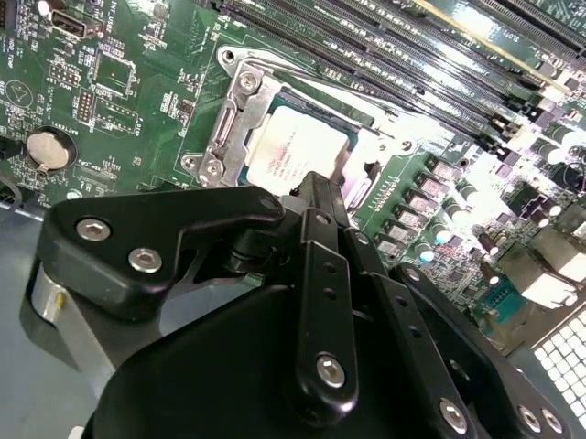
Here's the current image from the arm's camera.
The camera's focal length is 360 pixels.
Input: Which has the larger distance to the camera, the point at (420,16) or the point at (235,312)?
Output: the point at (420,16)
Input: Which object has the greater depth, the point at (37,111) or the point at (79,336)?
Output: the point at (37,111)
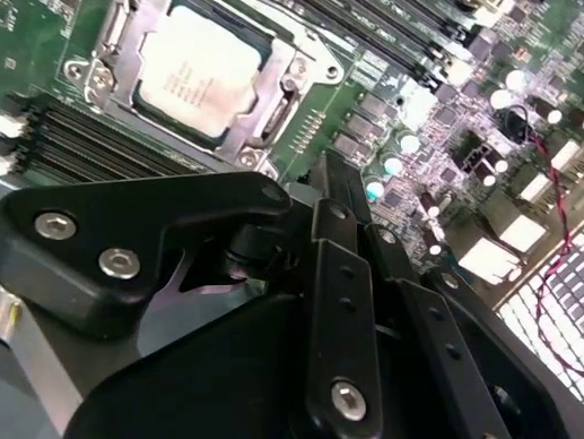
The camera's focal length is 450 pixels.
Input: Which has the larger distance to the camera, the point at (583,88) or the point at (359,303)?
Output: the point at (583,88)
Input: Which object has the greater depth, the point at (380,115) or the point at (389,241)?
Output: the point at (380,115)
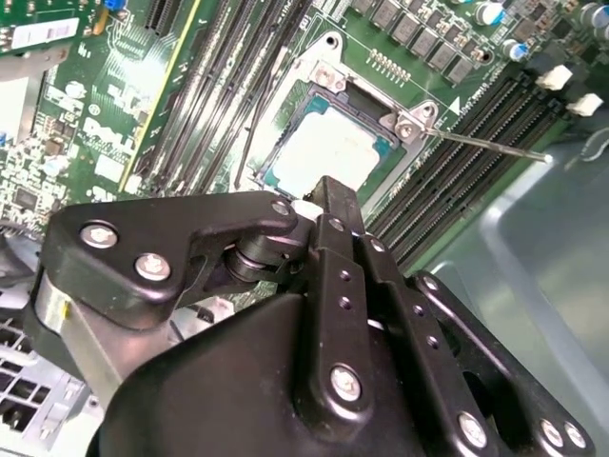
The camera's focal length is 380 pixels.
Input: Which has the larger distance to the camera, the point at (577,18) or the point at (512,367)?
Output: the point at (577,18)
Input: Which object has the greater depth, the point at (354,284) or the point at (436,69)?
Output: the point at (436,69)
